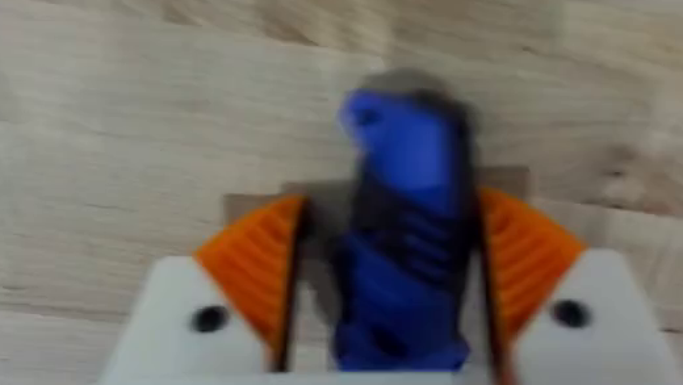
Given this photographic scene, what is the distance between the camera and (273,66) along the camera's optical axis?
0.181m

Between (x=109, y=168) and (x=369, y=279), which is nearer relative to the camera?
(x=369, y=279)

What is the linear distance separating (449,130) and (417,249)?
0.045m

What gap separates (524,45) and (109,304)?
8.06 inches

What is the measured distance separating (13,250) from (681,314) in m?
0.297

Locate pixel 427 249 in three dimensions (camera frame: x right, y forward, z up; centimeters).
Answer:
(3.1, 17.2, -2.0)

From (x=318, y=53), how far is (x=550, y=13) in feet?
0.283

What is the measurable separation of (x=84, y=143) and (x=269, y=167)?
2.81 inches

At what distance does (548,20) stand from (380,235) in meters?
0.100

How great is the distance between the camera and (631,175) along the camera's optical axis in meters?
0.191

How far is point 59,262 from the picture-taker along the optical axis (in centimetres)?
21.3

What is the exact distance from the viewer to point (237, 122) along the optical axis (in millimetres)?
189

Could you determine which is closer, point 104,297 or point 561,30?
point 561,30

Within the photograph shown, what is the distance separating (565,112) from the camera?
18.2 centimetres

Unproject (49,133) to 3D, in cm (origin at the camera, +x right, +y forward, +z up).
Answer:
(-11.2, 19.3, 2.3)

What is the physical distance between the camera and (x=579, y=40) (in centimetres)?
17.3

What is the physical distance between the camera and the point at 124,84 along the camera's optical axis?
0.185 metres

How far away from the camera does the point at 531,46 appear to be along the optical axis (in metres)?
0.174

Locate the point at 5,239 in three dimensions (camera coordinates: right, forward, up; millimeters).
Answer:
(-139, 210, -20)

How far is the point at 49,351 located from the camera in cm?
23.0
